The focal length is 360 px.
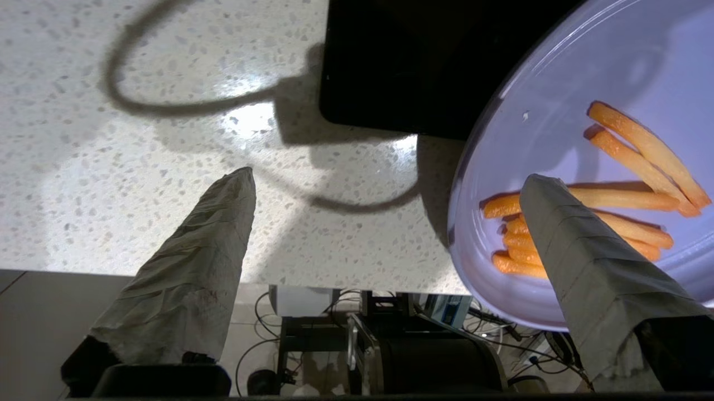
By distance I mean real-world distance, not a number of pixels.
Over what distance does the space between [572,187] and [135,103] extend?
0.214 metres

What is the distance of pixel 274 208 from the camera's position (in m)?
0.192

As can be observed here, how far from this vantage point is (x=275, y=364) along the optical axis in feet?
4.643

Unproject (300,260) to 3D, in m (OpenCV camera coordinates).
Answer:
(-0.035, 0.032, 0.210)

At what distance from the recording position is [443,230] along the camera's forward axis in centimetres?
20.6

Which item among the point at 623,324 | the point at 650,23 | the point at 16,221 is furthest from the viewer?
the point at 16,221

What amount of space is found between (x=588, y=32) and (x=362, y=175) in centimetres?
11.0

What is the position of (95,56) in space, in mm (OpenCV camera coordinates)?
(-113, -64, 152)

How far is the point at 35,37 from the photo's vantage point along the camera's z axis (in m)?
0.147

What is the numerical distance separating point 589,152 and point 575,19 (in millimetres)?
74

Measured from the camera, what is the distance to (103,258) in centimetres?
20.0

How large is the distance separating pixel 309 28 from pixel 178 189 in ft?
0.336

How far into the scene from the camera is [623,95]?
0.162 metres

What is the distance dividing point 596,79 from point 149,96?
19.7cm

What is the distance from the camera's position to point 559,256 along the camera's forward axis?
102mm

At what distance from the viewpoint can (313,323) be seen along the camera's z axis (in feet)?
4.468

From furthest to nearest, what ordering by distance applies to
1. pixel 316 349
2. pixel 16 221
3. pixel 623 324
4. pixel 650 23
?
pixel 316 349 > pixel 16 221 > pixel 650 23 > pixel 623 324

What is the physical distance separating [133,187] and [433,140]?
0.502 feet

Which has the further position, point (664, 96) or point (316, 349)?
point (316, 349)

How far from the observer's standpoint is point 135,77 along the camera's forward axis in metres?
0.157

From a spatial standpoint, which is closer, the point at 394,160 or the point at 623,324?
the point at 623,324

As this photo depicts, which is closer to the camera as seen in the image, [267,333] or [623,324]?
[623,324]

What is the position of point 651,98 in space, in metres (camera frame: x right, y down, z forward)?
(0.133, -0.049, 0.164)
